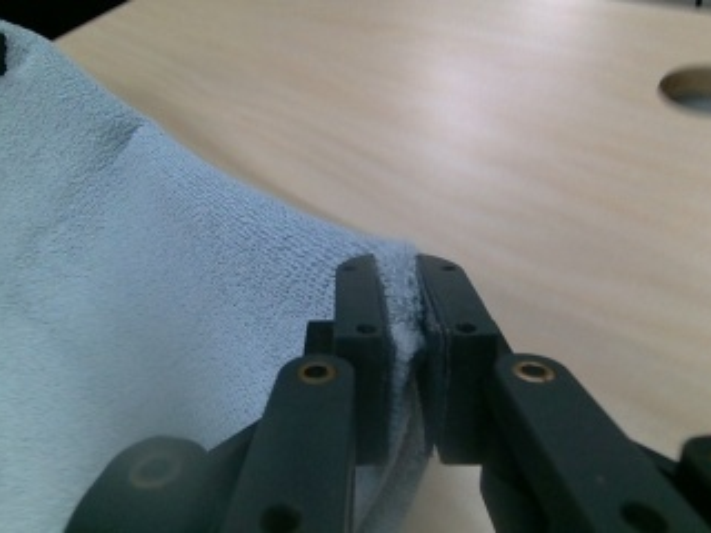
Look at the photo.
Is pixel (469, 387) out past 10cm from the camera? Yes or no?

no

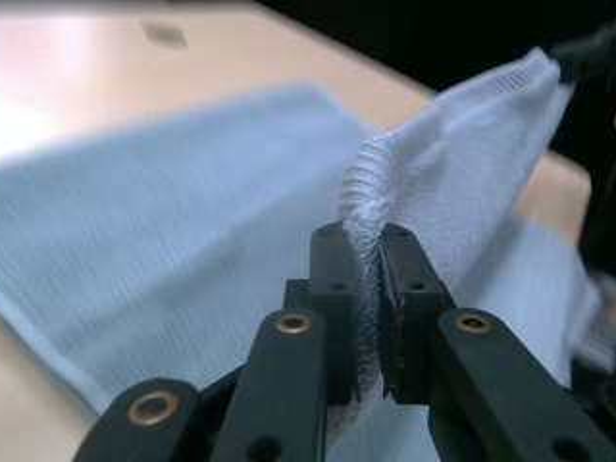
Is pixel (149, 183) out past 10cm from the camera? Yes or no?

yes

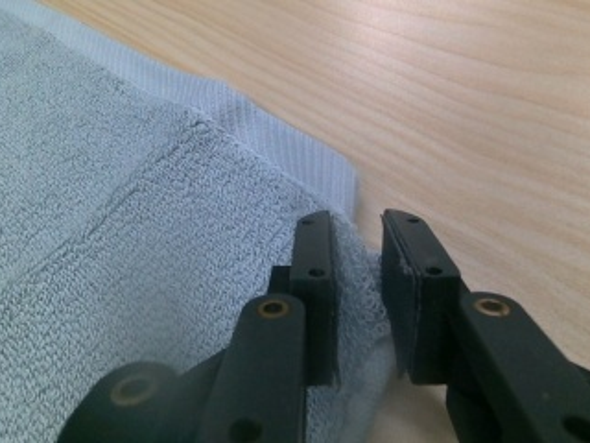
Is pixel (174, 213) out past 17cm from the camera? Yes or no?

no

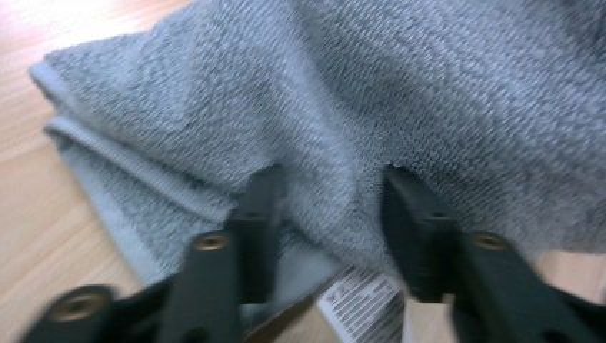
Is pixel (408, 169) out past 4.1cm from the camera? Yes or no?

yes

